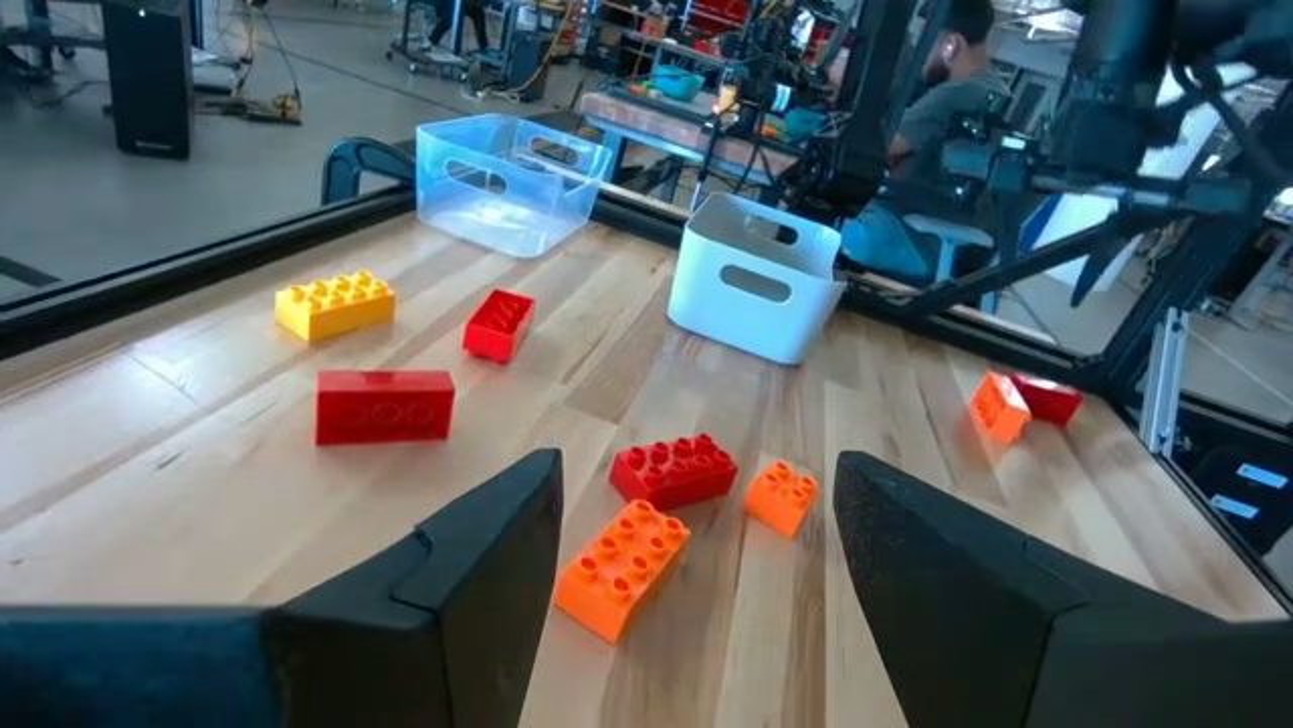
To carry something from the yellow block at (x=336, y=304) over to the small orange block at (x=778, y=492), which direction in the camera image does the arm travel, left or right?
right

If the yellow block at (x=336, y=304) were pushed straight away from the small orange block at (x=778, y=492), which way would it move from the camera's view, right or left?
left

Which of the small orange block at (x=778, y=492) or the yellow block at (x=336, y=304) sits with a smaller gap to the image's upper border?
the yellow block

